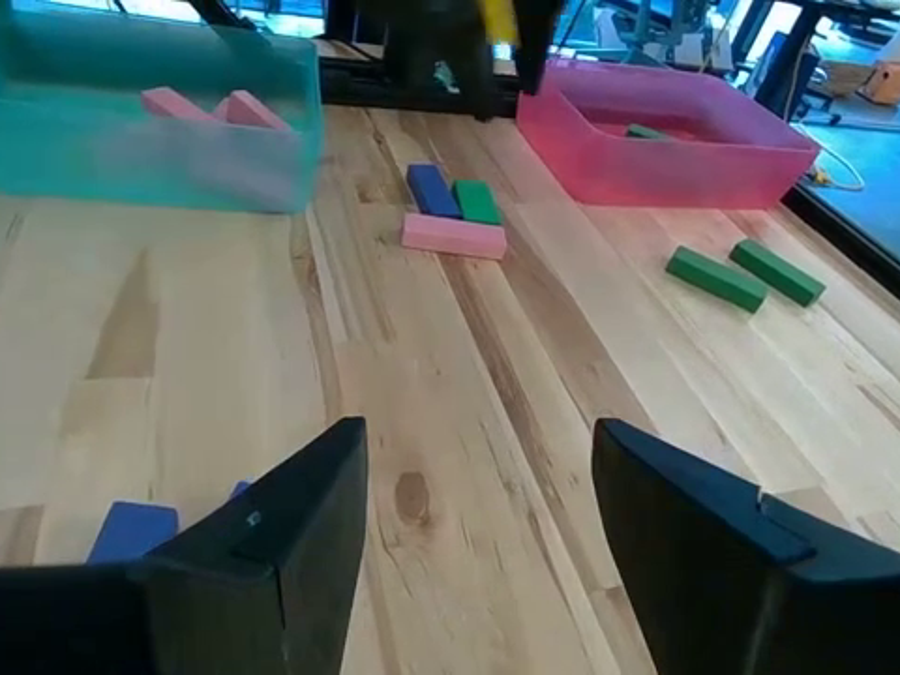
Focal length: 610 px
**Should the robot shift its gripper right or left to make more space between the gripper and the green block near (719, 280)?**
left

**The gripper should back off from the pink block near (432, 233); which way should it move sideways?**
right

